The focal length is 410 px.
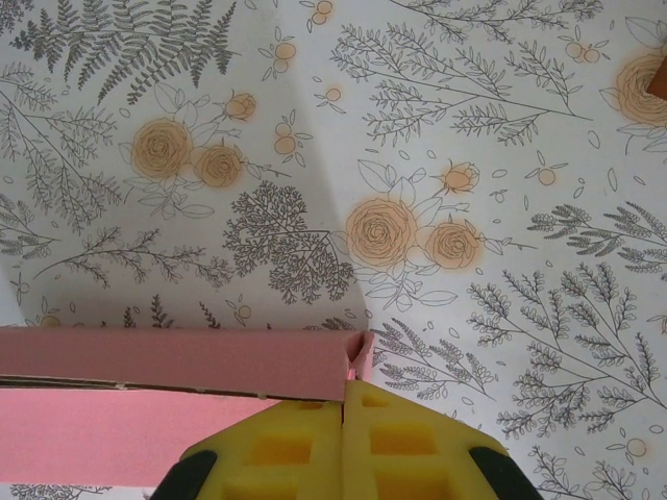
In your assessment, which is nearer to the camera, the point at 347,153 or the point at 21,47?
the point at 347,153

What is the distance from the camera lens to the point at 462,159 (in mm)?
234

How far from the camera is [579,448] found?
8.29 inches

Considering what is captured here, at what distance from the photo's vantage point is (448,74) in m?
0.24

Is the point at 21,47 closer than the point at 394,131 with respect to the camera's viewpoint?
No

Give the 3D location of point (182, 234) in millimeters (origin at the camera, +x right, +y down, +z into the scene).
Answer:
(-94, -9, 248)

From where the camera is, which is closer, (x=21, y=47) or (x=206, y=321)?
(x=206, y=321)

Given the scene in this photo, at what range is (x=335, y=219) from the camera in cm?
23.8

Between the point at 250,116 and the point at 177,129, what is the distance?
0.157 ft

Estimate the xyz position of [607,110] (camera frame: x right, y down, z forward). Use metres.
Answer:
(0.153, -0.078, 0.227)

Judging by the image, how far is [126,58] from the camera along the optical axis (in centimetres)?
26.5

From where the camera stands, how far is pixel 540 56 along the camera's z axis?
9.25 inches

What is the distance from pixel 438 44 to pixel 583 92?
3.45 inches

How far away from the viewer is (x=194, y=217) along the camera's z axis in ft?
0.81

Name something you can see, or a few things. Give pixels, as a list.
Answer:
- box [168, 359]

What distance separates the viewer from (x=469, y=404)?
0.22 metres

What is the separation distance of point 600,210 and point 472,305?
0.288 feet

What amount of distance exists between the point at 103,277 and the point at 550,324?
0.864 feet
